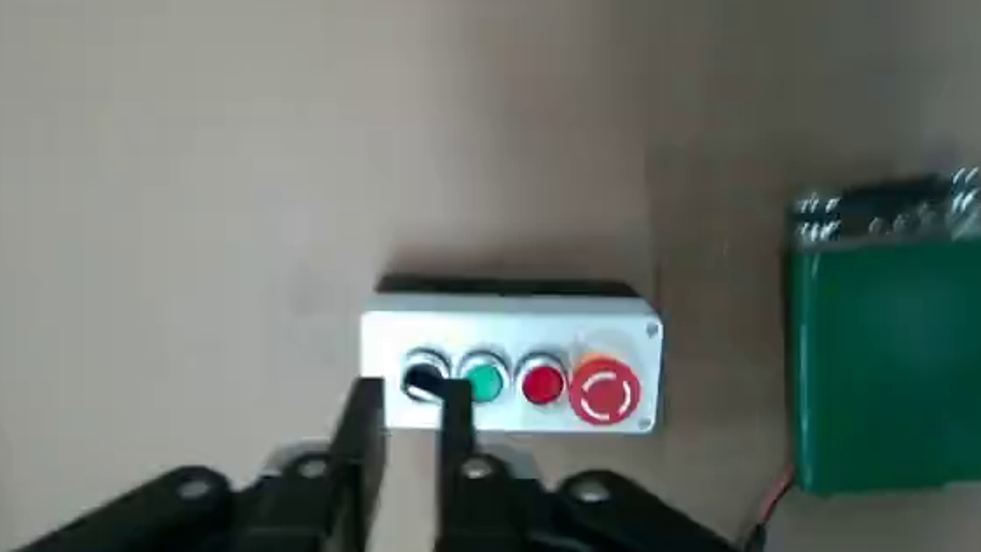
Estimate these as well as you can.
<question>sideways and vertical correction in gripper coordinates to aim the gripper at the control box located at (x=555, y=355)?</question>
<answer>right: 6.3 cm and down: 6.8 cm</answer>
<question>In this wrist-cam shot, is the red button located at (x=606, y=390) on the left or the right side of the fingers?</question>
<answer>right</answer>
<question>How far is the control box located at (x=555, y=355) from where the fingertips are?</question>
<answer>23.9 cm</answer>
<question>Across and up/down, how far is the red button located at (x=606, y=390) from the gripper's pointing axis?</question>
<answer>right: 8.9 cm and down: 8.2 cm</answer>
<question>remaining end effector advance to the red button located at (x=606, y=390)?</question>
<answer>20.5 cm</answer>
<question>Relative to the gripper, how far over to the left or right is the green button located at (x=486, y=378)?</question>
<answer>right: 2.4 cm</answer>
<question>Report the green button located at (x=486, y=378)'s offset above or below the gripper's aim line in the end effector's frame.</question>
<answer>down: 7.9 cm</answer>
